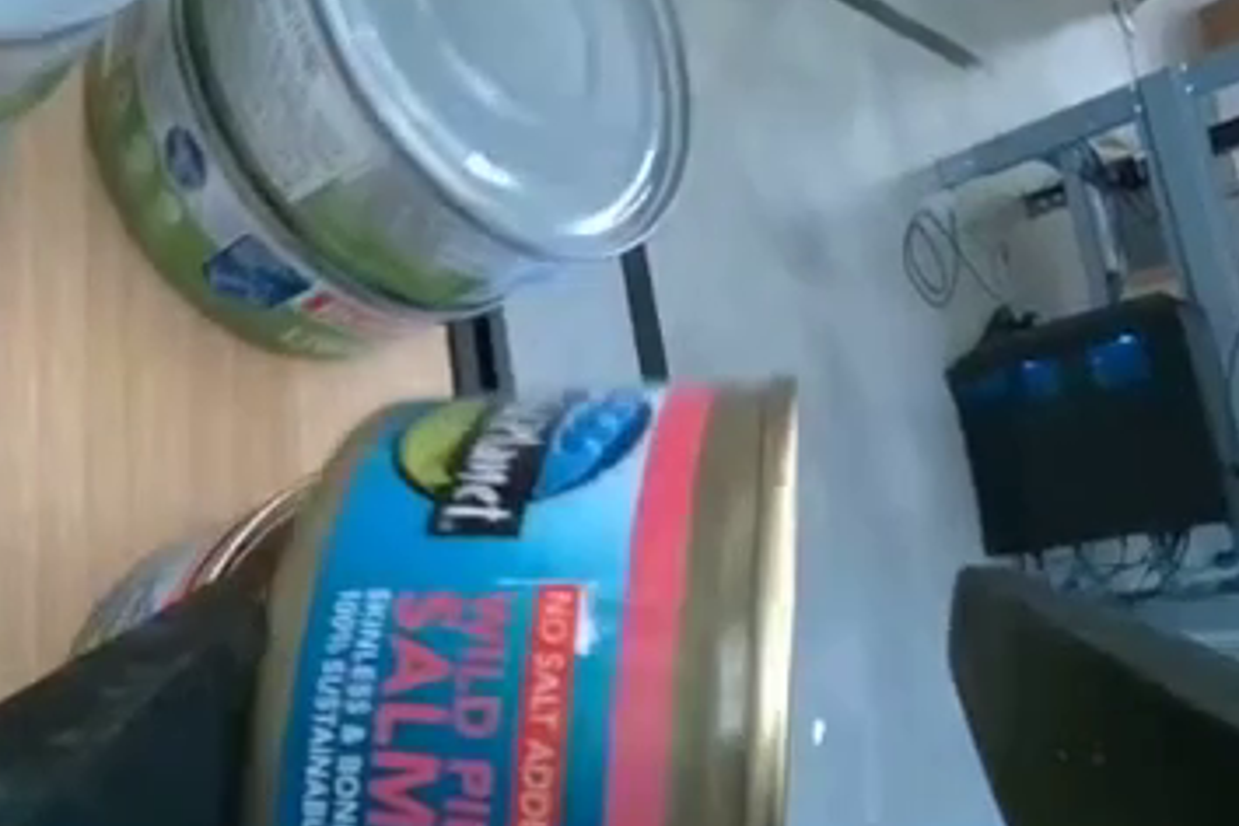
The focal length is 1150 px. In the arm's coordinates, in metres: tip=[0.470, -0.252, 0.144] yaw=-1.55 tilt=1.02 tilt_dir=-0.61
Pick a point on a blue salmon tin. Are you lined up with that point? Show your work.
Blue salmon tin: pixel (544, 733)
Going straight down, the gripper lands at: (120, 746)
Offset right in the image: about -0.019 m (measured in the arm's xy plane; from this camera angle, the point appears right of the landing spot)
Offset up in the image: about -0.012 m
Image right, in the arm's axes = (cos(yaw), sin(yaw)) = (cos(-1.55), sin(-1.55)) = (0.021, -1.000)
Image up, in the arm's axes = (-sin(yaw), cos(yaw)) = (1.000, 0.021)
Move = offset right * image right + offset up * image up = -0.019 * (0.021, -1.000) + (-0.012) * (1.000, 0.021) = (-0.012, 0.019) m
Goal = tip + move = (0.470, -0.252) + (-0.012, 0.019) = (0.458, -0.233) m
Distance to move = sqrt((-0.012)^2 + 0.019^2) = 0.022 m
Lined up (within 0.02 m)? 0.022 >= 0.02, so no
